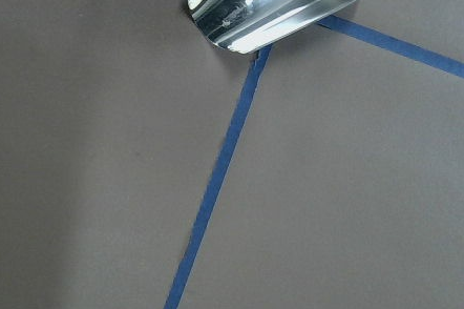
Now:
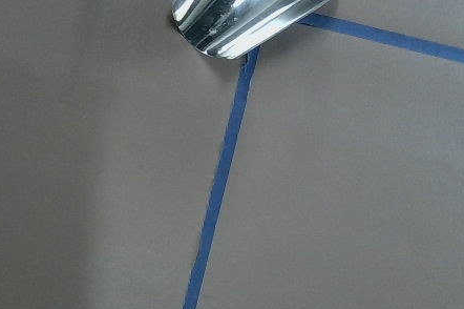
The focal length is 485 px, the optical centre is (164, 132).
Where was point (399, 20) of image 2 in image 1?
[416, 31]
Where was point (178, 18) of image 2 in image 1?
[193, 6]
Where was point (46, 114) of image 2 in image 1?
[45, 90]
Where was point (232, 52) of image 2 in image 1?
[244, 46]
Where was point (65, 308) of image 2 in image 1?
[46, 291]
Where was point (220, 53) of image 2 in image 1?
[232, 46]
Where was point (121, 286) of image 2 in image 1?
[105, 274]
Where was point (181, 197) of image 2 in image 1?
[175, 189]
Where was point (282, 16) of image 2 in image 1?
[300, 15]
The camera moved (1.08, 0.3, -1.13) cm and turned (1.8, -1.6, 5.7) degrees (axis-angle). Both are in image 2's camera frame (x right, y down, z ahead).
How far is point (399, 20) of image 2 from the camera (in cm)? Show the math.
In image 1: (416, 31)
Lens distortion: small
With the camera's turn undone = (416, 31) rotated by (-1.8, 1.6, -5.7) degrees = (421, 20)
Disparity in x = 421 - 399 = 22 px
Pixels from centre = 421 - 164 = 257 px
Depth = (focal length · move right - pixels from centre · move ahead) / disparity = (485 · 1.08 - 257 · (-1.13)) / 22 = (523.8 - (-290.41)) / 22 = 814.21 / 22 = 37.0 cm
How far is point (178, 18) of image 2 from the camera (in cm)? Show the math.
In image 1: (193, 6)
Lens distortion: small
With the camera's turn undone = (193, 6) rotated by (-1.8, 1.6, -5.7) degrees = (194, 19)
Disparity in x = 194 - 178 = 16 px
Pixels from centre = 194 - 164 = 30 px
Depth = (focal length · move right - pixels from centre · move ahead) / disparity = (485 · 1.08 - 30 · (-1.13)) / 16 = (523.8 - (-33.9)) / 16 = 557.7 / 16 = 34.9 cm
